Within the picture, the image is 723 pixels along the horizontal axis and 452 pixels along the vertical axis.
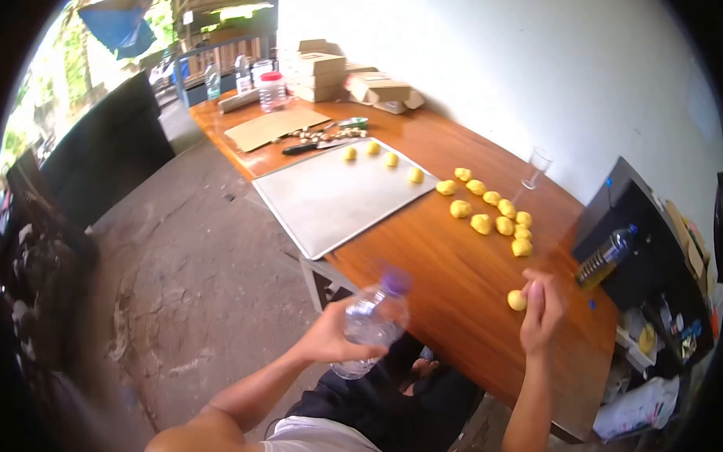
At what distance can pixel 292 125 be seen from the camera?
0.89 m

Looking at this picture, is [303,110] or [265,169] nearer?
[265,169]

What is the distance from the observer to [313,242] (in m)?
0.51

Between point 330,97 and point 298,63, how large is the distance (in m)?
0.25

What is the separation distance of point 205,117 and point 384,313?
1279mm

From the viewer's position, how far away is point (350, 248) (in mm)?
517

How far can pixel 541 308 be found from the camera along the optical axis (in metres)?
0.23

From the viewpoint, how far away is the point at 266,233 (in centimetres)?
153.0

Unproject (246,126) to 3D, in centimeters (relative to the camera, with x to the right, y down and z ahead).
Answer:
(-48.8, -42.5, 88.5)

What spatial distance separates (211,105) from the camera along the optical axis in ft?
3.35

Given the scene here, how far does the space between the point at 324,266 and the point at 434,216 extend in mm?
381

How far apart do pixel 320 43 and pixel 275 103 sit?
1.900 ft

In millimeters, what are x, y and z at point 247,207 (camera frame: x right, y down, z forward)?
(-880, -145, 1720)

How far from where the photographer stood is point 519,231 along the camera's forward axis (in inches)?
22.18

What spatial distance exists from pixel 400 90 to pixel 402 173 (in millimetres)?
502

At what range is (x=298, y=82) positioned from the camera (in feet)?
3.49

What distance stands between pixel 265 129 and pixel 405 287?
790mm

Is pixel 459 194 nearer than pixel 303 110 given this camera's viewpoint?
Yes

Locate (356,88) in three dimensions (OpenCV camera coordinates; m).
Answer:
(-0.022, -0.589, 0.922)

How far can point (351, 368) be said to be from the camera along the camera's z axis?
0.33 m
